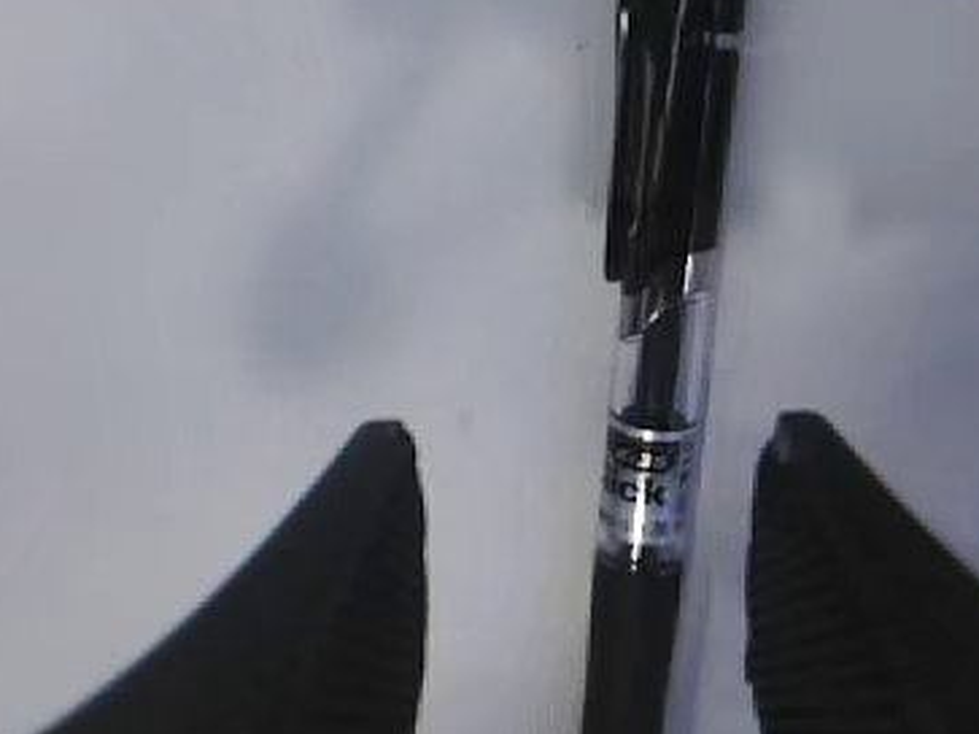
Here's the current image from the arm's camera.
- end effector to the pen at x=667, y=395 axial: 4.2 centimetres
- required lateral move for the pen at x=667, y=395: Right
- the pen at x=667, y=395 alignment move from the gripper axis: 1.2 centimetres right, 2.1 centimetres down
